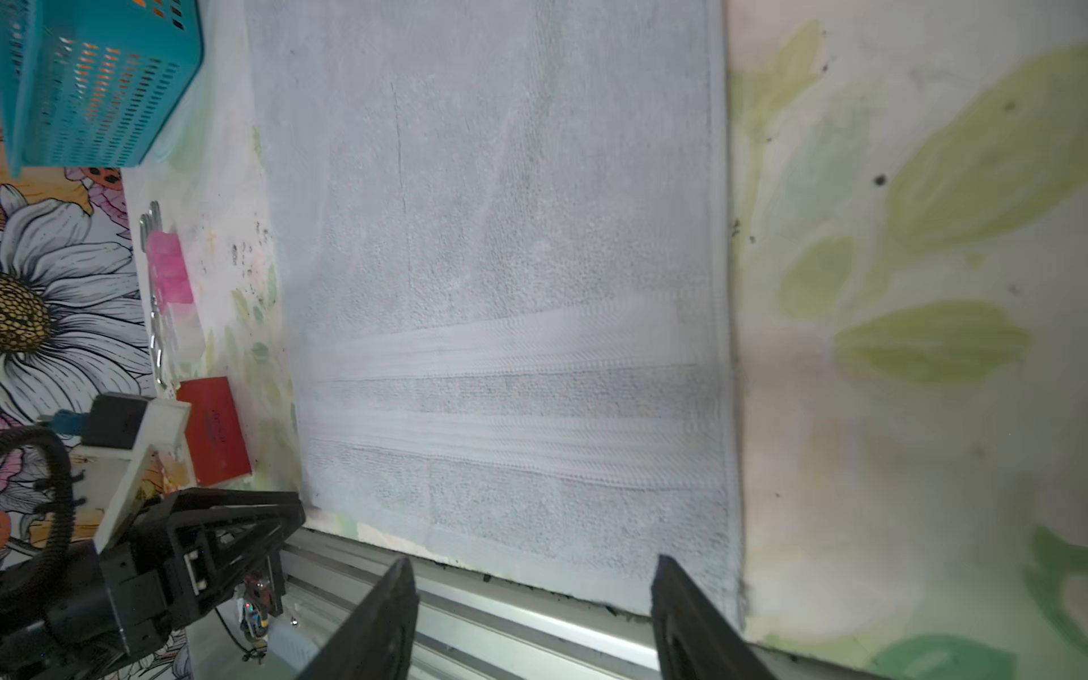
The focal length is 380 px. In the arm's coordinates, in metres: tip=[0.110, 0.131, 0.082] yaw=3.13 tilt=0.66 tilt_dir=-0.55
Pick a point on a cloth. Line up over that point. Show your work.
Cloth: pixel (493, 147)
Where the gripper would land: (634, 461)
Gap right in the image ~ -0.078 m
Gap up in the image ~ 0.132 m
Image right, in the arm's axes = (cos(yaw), sin(yaw)) = (cos(3.13), sin(3.13)) = (-1.000, 0.012)
Image up, in the arm's axes = (-sin(yaw), cos(yaw)) = (-0.012, -1.000)
Move = gap right * image right + gap up * image up = -0.078 * (-1.000, 0.012) + 0.132 * (-0.012, -1.000) = (0.076, -0.133) m
New position = tip + move = (0.110, 0.131) + (0.076, -0.133) = (0.186, -0.002) m
Distance to move = sqrt(0.076**2 + (-0.133)**2) = 0.153 m
Lined up already (within 0.02 m)? 0.153 >= 0.02, so no
